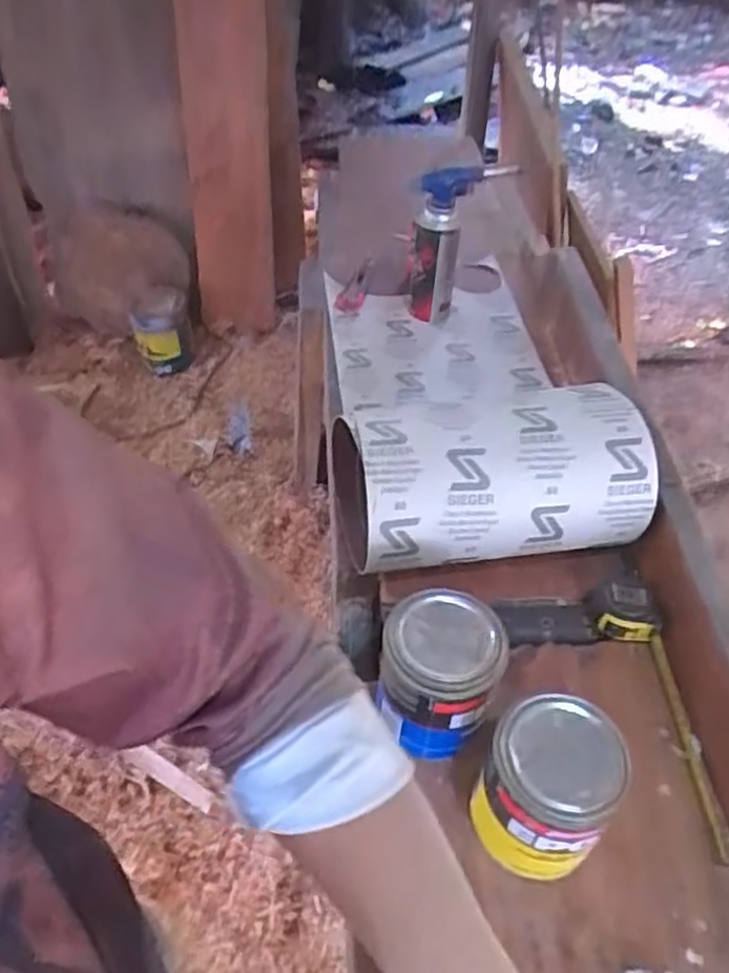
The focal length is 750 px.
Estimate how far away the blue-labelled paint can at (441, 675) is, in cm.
64.7
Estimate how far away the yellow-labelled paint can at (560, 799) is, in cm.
59.2
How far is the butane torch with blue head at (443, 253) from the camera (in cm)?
109.4
